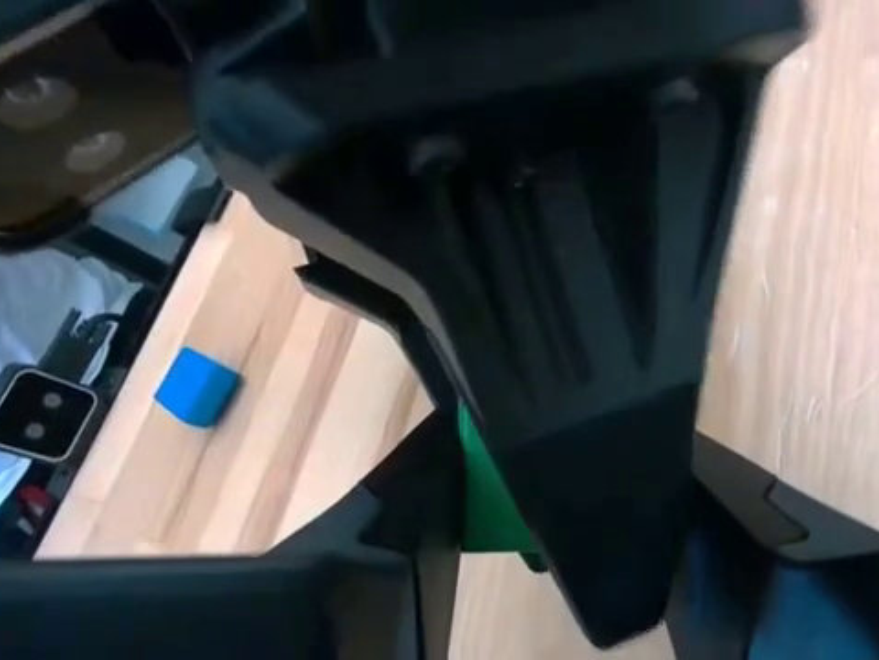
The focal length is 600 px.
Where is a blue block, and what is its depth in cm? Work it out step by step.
Pixel: (198, 385)
Endpoints: (180, 419), (213, 360)
Apparent size = sqrt((213 - 180)^2 + (419 - 360)^2) = 68 px
Actual size: about 3.0 cm
Distance = focal length * actual size / apparent size = 600 * 3.0 / 68 = 26.5 cm
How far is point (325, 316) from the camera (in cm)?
28.3
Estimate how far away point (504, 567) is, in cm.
18.2
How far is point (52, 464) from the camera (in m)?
0.35
